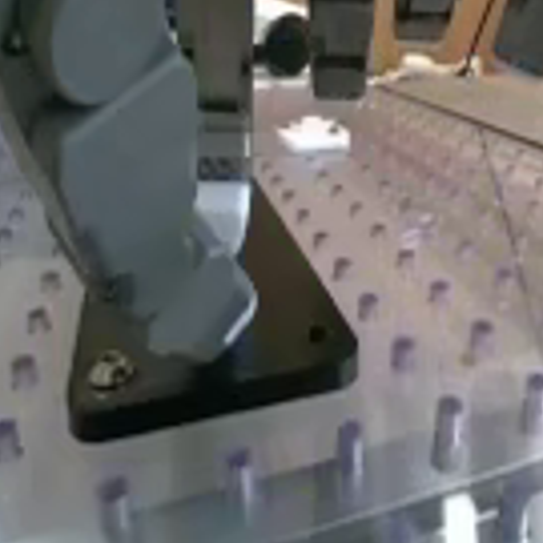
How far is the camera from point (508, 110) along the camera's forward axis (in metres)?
0.42

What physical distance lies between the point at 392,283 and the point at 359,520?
0.284ft

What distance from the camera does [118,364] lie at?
134 millimetres

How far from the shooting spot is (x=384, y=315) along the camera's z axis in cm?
16.4

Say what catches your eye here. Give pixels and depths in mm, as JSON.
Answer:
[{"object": "black bar", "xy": [291, 351], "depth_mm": 136}]

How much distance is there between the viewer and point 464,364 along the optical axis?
141mm

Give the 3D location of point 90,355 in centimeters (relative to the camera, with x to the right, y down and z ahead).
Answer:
(-4.3, 1.5, 13.8)

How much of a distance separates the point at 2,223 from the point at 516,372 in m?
0.22

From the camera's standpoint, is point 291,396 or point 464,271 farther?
point 464,271

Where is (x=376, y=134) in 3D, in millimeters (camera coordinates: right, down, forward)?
(71, -70, 365)

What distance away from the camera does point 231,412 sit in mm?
130

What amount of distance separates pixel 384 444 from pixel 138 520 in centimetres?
5.1

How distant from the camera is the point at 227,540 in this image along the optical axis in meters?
0.10

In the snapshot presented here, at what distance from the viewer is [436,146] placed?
33.0cm

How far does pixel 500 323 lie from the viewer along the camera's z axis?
0.16 metres

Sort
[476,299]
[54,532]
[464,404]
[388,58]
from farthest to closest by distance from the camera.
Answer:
[388,58] → [476,299] → [464,404] → [54,532]

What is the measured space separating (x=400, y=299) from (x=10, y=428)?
0.11 m

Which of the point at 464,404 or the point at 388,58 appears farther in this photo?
the point at 388,58
